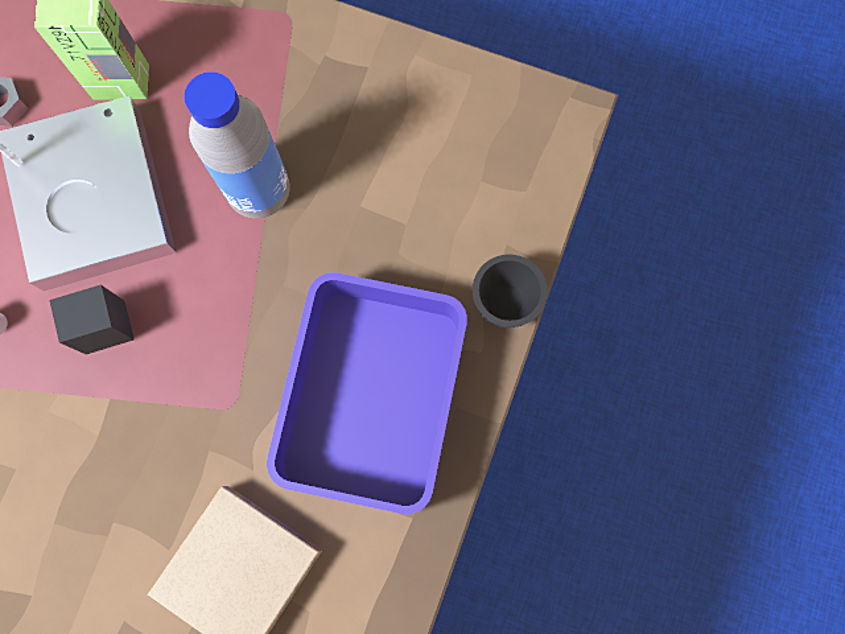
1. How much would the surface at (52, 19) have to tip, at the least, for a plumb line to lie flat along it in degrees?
~88°
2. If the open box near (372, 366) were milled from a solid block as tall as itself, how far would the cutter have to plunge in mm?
~41 mm
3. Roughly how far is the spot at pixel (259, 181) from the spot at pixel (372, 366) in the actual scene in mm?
~152 mm
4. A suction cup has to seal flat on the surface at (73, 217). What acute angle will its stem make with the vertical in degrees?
~0°
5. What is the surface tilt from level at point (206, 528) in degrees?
~0°
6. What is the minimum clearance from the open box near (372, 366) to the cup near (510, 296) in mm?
~9 mm
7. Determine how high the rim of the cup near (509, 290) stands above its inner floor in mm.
~34 mm
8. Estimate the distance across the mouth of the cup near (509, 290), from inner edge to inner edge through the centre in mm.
~43 mm
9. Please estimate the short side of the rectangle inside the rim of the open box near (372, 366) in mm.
~100 mm
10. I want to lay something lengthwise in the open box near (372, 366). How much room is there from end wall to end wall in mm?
~138 mm
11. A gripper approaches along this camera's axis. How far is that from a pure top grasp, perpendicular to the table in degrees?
~12°
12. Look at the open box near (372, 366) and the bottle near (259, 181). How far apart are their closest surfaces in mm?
~74 mm
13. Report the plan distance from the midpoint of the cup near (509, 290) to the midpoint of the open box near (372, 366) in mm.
~120 mm
